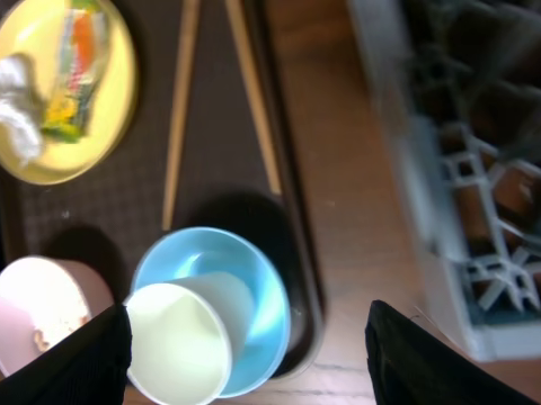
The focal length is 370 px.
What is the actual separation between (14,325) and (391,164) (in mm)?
360

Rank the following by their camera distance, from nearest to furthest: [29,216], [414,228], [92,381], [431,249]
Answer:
[92,381], [431,249], [414,228], [29,216]

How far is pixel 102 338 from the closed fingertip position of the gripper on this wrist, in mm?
35

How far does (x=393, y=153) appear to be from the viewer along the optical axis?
263 mm

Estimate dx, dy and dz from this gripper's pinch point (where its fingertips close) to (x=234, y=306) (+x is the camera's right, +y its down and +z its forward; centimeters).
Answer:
(-1.7, 3.6, 15.3)

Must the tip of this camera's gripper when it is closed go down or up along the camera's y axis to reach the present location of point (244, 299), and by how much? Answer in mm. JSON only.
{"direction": "down", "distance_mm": 37}

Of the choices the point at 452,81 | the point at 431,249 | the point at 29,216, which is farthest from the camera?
the point at 29,216

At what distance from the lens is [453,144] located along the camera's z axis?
9.44 inches

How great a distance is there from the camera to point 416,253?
26.2cm

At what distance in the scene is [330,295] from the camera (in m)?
0.278

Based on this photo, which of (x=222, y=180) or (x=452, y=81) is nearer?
(x=452, y=81)

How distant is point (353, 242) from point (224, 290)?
100 millimetres

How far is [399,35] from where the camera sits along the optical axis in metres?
0.172

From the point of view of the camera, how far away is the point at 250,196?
0.955 ft

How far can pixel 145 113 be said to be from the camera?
0.316 m

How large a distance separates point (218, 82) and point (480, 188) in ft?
0.669

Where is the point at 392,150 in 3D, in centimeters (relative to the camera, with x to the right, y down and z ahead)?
(8.4, -3.6, 26.1)

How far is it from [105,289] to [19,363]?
0.111 m

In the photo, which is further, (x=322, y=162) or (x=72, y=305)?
(x=72, y=305)

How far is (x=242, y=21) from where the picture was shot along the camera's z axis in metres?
0.290

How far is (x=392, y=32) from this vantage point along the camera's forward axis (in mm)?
173

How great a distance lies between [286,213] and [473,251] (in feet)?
0.413

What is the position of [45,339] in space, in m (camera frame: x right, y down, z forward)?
(-0.216, 0.132, 0.333)

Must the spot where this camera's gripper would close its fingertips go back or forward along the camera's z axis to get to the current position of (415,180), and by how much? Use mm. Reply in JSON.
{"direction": "forward", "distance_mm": 113}

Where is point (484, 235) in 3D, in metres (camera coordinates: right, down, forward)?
(0.133, 0.021, 0.239)

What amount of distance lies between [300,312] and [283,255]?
0.044 metres

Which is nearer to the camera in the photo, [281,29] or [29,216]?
[281,29]
